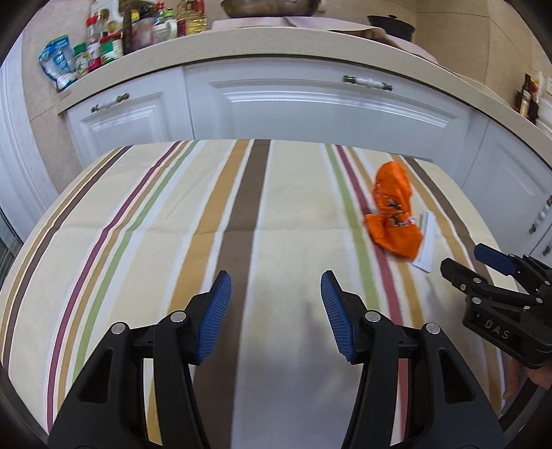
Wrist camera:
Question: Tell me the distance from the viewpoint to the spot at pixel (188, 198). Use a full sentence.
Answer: In camera coordinates, the spot at pixel (188, 198) has a depth of 9.5 inches.

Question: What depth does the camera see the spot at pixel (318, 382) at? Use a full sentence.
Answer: The spot at pixel (318, 382) appears at a camera distance of 4.3 inches.

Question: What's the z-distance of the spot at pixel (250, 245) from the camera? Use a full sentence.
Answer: By my estimate, the spot at pixel (250, 245) is 7.6 inches from the camera.

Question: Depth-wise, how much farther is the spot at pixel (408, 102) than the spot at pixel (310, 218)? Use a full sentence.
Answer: Seen from the camera, the spot at pixel (408, 102) lies further off than the spot at pixel (310, 218) by about 6.5 inches.

